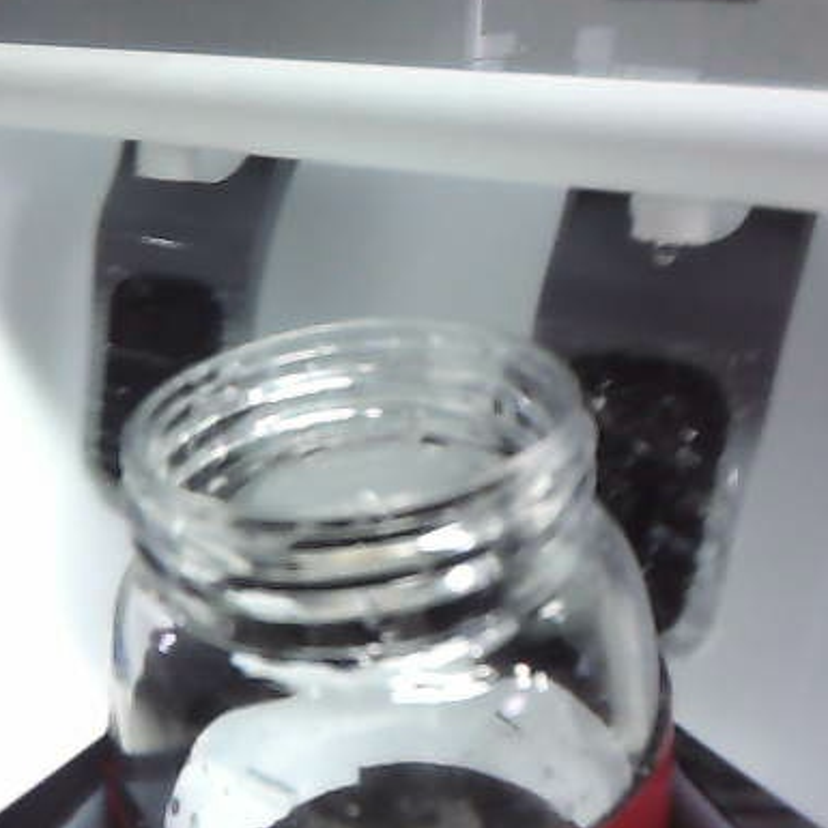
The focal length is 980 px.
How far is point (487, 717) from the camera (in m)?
0.08
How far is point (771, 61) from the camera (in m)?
0.13
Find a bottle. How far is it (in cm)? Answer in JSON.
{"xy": [392, 781], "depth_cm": 8.0}
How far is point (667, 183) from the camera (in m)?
0.14
